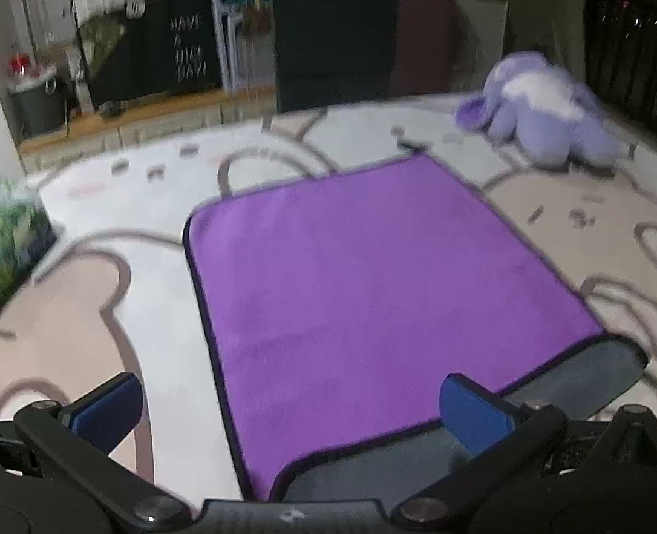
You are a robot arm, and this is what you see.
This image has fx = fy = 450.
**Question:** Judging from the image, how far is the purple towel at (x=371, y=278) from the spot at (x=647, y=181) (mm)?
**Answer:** Approximately 459mm.

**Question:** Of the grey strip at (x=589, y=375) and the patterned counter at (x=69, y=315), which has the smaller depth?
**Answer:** The grey strip.

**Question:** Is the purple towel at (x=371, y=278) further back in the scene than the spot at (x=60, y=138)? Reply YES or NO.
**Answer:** NO.

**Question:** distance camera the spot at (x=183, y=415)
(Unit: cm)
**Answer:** Approximately 26.8cm.

